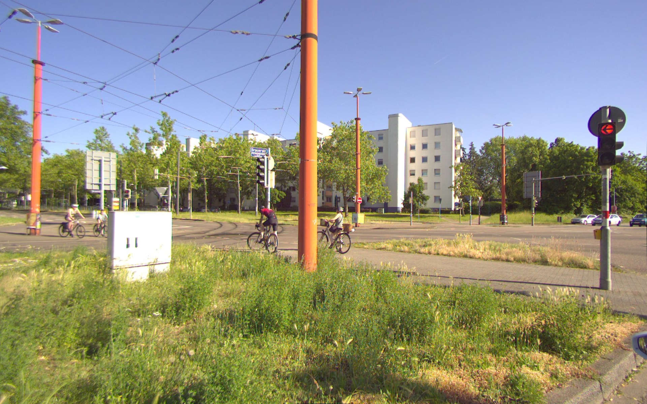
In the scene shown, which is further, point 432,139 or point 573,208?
point 432,139

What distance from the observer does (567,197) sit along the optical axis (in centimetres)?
5625

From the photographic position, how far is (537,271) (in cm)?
807

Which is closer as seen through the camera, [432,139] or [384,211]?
[384,211]

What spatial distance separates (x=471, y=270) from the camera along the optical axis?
27.0 ft

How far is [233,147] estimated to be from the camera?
55195 millimetres

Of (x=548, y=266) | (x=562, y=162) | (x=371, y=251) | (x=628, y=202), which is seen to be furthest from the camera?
(x=628, y=202)

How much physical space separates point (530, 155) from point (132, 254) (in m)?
83.8

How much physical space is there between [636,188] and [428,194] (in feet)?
118

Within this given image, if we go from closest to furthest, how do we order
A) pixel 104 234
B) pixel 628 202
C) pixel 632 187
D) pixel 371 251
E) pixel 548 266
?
pixel 104 234 → pixel 548 266 → pixel 371 251 → pixel 632 187 → pixel 628 202

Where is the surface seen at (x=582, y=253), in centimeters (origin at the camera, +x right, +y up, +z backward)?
(868, -160, -1121)

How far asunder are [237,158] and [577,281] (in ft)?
170

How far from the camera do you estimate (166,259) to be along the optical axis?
893 centimetres

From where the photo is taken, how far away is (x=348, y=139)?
59436 millimetres

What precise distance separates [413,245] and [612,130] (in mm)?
6982

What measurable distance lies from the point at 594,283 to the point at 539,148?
82.4 metres

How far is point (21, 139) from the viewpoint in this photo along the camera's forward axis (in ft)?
202

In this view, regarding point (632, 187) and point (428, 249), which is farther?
point (632, 187)

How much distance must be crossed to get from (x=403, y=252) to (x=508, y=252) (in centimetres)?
324

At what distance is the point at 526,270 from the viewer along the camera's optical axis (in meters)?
8.06

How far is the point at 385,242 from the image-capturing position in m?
13.0

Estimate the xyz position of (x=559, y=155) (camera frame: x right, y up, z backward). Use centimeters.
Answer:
(4112, 830, -5839)

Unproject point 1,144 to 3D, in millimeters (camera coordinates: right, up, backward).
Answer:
(-52911, 9356, -54056)
